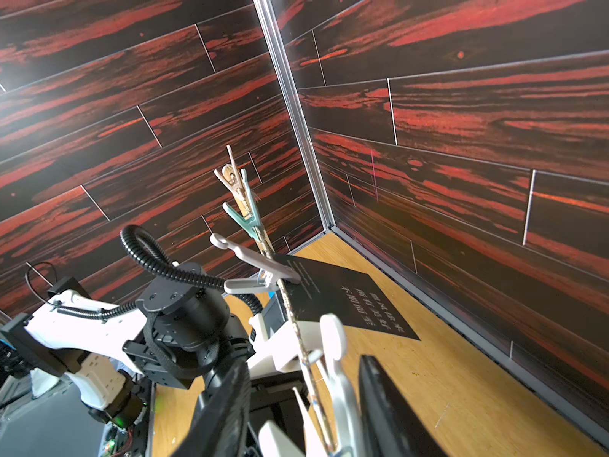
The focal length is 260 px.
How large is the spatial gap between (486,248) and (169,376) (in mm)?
490

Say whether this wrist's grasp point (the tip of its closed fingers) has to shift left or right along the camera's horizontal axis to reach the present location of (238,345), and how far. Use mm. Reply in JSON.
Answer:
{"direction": "left", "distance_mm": 66}

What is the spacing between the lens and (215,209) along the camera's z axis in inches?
34.84

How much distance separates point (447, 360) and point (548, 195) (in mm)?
366

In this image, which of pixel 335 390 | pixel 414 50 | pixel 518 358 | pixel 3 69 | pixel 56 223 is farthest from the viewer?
pixel 56 223

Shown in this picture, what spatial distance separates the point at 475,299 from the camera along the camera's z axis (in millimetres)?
525

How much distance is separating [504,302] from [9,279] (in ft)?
3.964

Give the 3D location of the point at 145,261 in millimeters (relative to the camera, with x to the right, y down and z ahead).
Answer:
(-134, 25, 212)

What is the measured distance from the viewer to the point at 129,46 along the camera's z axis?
63.9 cm

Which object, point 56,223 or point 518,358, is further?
point 56,223

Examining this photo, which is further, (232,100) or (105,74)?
(232,100)

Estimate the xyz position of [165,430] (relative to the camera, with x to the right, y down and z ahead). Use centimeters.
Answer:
(-33.6, 45.0, 60.6)

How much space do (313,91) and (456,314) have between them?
2.112 ft

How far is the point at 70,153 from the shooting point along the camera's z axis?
2.172 ft

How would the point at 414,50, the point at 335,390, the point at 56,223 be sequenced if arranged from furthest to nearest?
the point at 56,223, the point at 414,50, the point at 335,390

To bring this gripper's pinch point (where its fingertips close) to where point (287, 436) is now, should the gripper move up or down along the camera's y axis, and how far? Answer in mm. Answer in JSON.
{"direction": "down", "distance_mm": 88}

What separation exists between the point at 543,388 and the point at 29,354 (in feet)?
2.730

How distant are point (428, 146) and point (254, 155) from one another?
23.24 inches

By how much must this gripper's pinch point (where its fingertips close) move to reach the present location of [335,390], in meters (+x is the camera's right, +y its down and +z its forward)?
(0.014, 0.012, 0.010)

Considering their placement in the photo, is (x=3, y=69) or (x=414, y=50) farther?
(x=3, y=69)

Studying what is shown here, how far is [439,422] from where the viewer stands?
1.519ft

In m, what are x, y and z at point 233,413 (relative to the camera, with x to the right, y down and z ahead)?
(-0.022, 0.052, 0.078)

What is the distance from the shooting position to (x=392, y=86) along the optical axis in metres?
0.442

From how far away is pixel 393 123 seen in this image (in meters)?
0.485

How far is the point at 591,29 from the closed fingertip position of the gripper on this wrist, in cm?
35.1

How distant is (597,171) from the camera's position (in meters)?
0.267

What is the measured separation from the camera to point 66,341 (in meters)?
0.342
